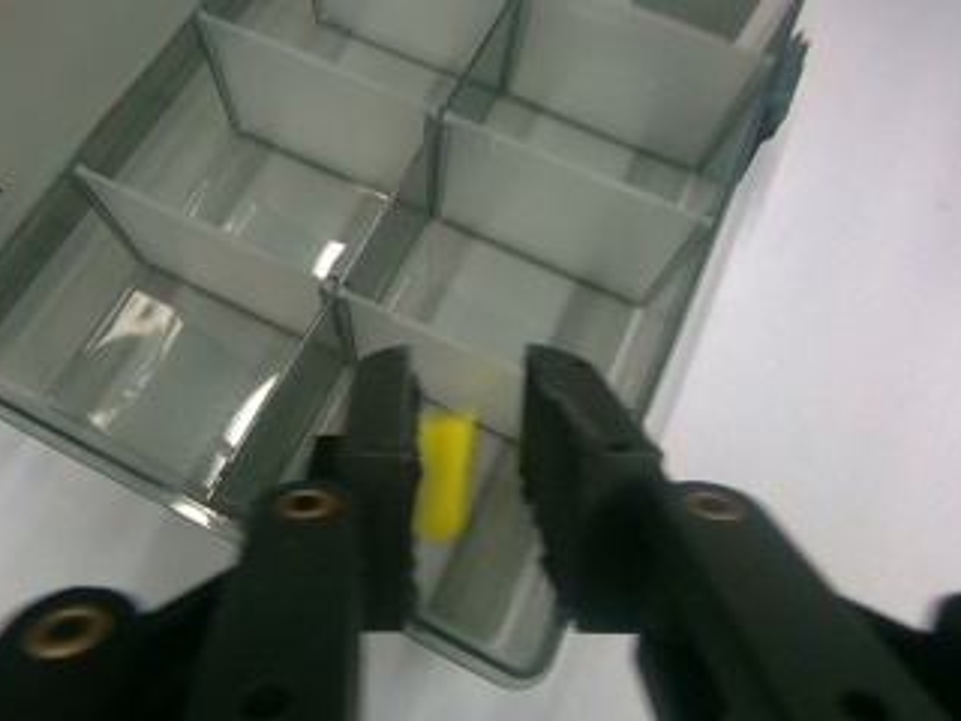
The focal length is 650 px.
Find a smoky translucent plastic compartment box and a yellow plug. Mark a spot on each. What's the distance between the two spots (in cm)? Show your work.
Smoky translucent plastic compartment box: pixel (364, 175), depth ≈ 18.2 cm
Yellow plug: pixel (445, 440), depth ≈ 14.5 cm
Gap across the image ≈ 7.2 cm
Depth gap = 18.2 − 14.5 = 3.7 cm
Total distance = √(gap across the image² + depth gap²) = √(7.2² + 3.7²) = 8.1 cm
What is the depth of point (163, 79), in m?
0.153
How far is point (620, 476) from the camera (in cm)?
7.5
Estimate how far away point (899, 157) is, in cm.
19.5
